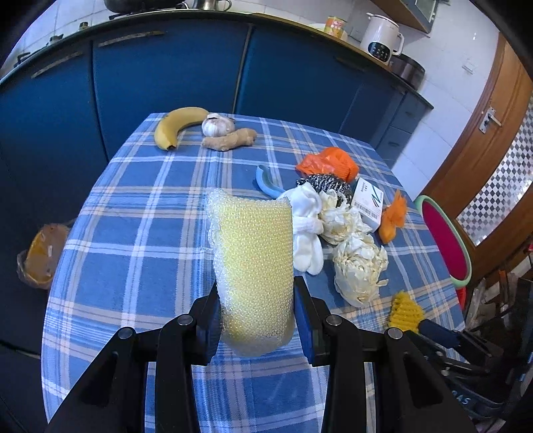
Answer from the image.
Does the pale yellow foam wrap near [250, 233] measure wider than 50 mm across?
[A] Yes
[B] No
B
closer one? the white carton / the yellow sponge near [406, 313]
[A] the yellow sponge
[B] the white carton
A
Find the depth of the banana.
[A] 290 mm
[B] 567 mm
A
